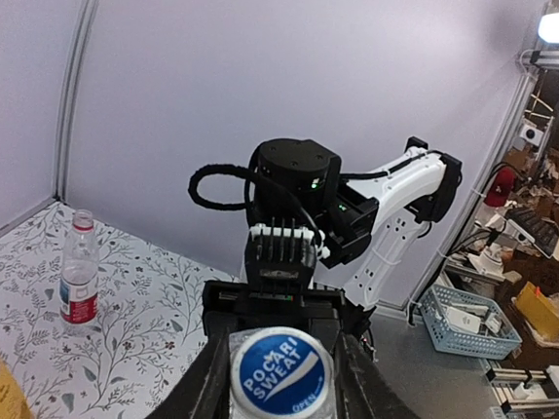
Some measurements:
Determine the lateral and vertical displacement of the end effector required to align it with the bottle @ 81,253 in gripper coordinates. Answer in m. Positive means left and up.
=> +0.283, -0.177
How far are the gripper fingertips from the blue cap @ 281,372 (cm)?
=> 1.2
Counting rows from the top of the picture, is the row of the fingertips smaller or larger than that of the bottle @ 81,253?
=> larger
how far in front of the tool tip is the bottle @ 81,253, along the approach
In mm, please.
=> 254
